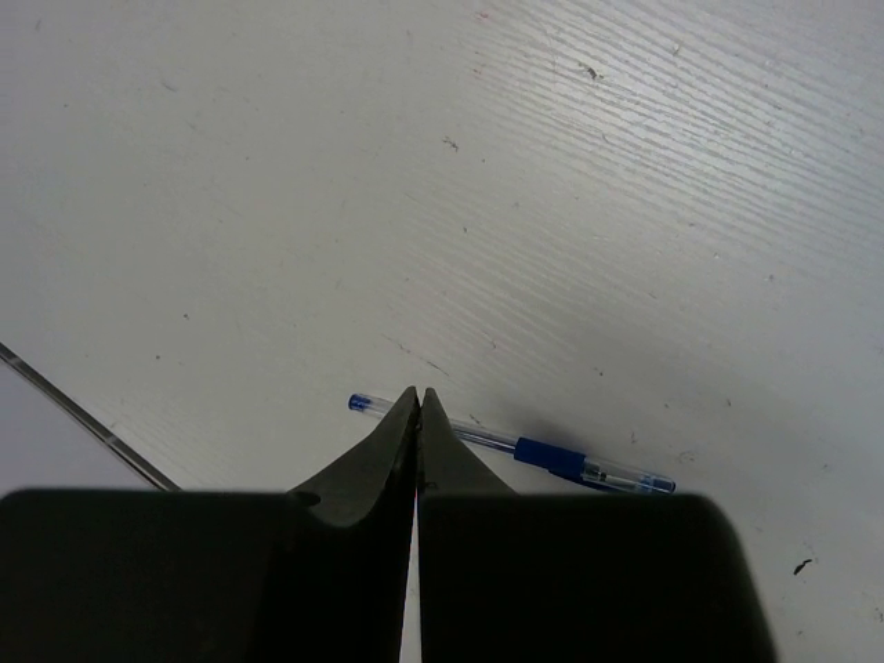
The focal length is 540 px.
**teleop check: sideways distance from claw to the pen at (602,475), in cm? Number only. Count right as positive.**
+7.4

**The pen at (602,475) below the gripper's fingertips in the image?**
yes

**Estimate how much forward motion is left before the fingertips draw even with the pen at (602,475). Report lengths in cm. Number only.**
1.9

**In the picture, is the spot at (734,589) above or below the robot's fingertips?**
below

